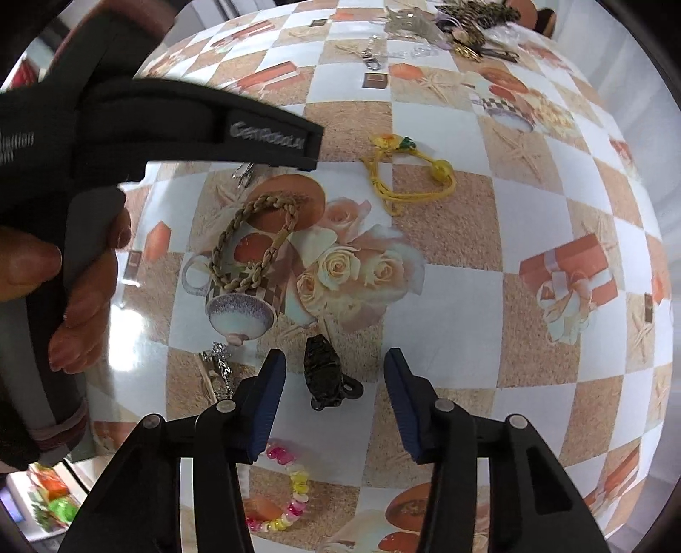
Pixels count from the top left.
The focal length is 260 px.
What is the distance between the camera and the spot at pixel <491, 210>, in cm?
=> Roughly 13.1cm.
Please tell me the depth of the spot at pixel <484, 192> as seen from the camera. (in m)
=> 0.133m or so.
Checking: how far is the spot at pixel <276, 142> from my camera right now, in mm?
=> Estimated at 73mm.
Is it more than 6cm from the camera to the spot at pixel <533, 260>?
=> yes
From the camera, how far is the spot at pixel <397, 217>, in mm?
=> Estimated at 138mm.
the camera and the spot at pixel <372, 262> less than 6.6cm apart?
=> no
